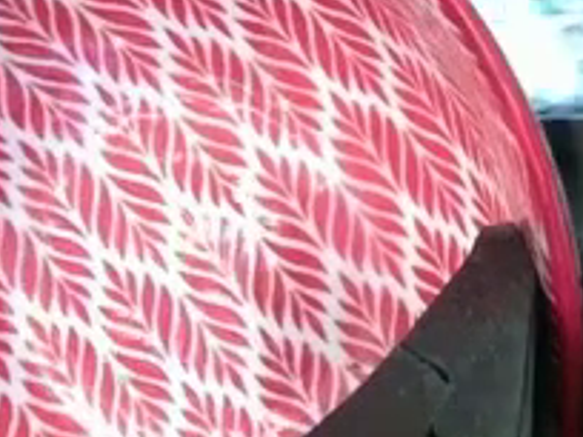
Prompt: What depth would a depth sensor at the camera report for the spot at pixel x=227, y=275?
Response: About 14.4 centimetres

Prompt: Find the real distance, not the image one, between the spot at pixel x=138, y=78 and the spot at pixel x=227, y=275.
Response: About 3.2 centimetres

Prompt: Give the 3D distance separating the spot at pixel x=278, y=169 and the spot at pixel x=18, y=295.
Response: About 4.7 centimetres

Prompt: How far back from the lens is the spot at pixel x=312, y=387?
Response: About 13.9 centimetres

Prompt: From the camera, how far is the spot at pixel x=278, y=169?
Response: About 13.5 centimetres

